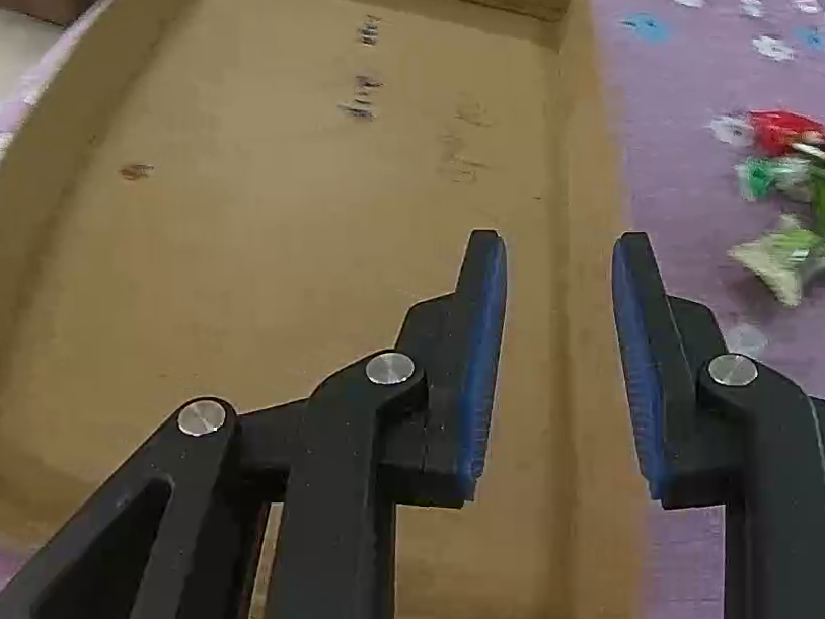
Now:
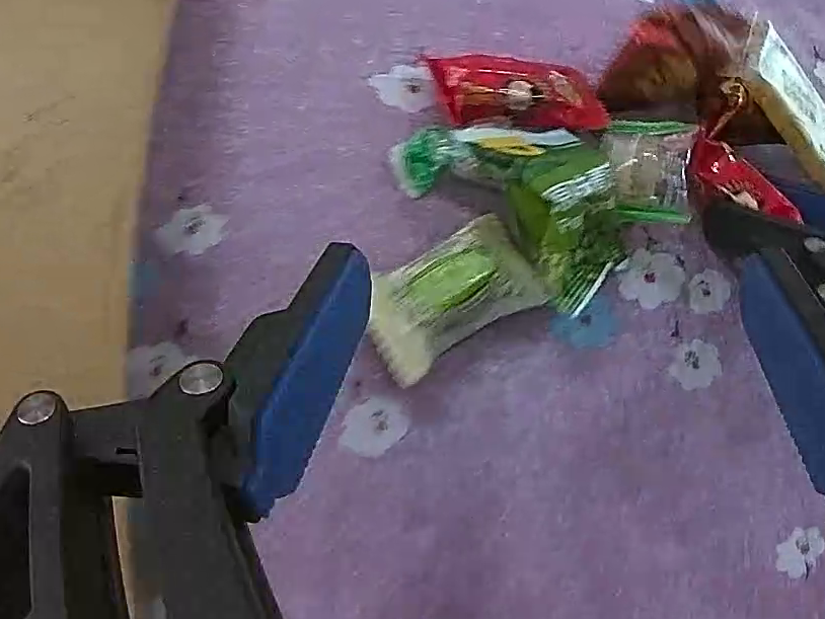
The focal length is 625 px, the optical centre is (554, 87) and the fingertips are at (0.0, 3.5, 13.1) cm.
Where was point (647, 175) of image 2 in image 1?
out of view
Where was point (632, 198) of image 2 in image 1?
out of view
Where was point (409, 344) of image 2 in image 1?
[786, 280]
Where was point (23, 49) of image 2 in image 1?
[426, 62]
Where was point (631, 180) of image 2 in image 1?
out of view
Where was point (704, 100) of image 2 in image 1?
out of view
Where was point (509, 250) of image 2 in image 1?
[814, 234]
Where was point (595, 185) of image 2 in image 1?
out of view
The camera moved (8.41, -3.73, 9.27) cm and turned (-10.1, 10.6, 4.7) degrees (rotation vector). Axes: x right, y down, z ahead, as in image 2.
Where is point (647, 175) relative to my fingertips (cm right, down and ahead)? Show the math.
Match in image 1: out of view, so can't triangulate
Depth: about 20.1 cm
Right of the camera = (x - centre x) * depth / focal length = (647 - 554) * 20.1 / 625 = 3.0 cm
Down from the camera = (y - centre y) * depth / focal length = (175 - 87) * 20.1 / 625 = 2.8 cm
From the fingertips = (right, down, depth) - fingertips = (3.0, 2.8, 20.1) - (0.0, 3.5, 13.1) = (3.0, -0.7, 7.0) cm
Between the fingers? no
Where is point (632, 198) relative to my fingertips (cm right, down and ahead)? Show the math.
Match in image 1: out of view, so can't triangulate
Depth: about 19.7 cm
Right of the camera = (x - centre x) * depth / focal length = (632 - 554) * 19.7 / 625 = 2.5 cm
Down from the camera = (y - centre y) * depth / focal length = (198 - 87) * 19.7 / 625 = 3.5 cm
From the fingertips = (right, down, depth) - fingertips = (2.5, 3.5, 19.7) - (0.0, 3.5, 13.1) = (2.5, 0.0, 6.6) cm
Between the fingers? no
